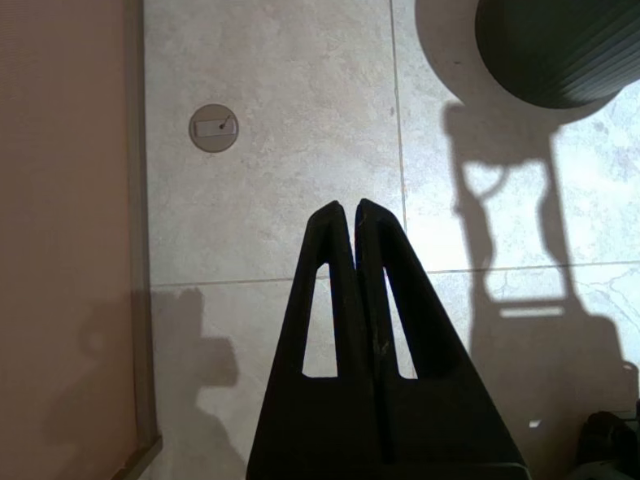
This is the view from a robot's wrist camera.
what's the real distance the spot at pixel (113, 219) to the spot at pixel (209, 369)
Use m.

about 0.209 m

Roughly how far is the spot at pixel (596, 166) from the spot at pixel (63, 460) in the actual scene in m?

about 0.641 m

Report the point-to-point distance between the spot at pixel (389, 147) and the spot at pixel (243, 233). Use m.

about 0.203 m

